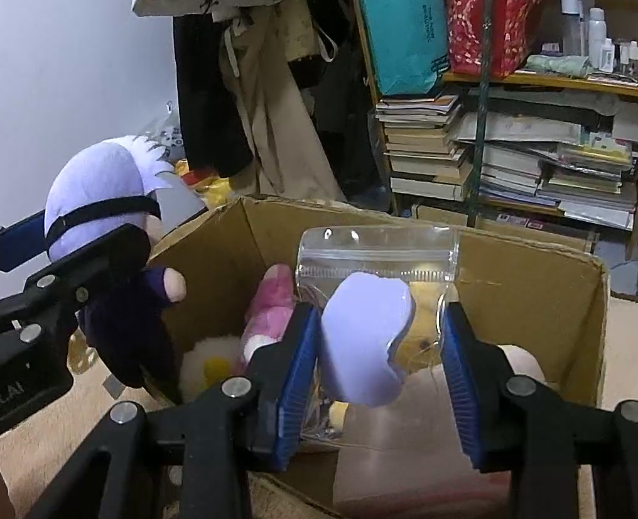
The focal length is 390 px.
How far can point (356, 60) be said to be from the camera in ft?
3.177

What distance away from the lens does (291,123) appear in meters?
0.989

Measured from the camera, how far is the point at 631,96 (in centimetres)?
55.3

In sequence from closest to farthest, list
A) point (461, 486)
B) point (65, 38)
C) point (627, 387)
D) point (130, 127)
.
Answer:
point (461, 486) < point (627, 387) < point (65, 38) < point (130, 127)

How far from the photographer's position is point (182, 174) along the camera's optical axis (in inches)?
42.39

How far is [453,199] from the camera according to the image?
943mm

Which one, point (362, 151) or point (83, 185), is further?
point (362, 151)

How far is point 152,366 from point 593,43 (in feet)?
3.002

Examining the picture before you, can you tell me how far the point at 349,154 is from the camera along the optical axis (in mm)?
1115

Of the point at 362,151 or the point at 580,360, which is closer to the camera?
the point at 580,360

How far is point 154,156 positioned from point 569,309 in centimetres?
21.0

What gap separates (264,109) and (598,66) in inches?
33.23

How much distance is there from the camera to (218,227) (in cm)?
26.9

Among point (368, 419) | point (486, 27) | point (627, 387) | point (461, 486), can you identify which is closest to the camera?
point (461, 486)

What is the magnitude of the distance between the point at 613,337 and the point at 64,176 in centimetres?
34.4

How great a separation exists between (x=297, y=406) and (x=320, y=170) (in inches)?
39.28

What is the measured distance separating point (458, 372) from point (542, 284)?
0.114 metres

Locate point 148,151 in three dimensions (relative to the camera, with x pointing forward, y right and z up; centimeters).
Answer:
(14.9, -7.4, 4.3)

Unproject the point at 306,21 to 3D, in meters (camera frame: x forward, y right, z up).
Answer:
(0.859, -0.052, 0.603)

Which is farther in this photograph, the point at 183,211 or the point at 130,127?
the point at 183,211

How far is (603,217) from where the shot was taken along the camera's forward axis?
70.9cm

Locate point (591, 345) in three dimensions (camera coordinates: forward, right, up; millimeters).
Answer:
(130, 111, -40)

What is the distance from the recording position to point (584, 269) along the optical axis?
0.152m
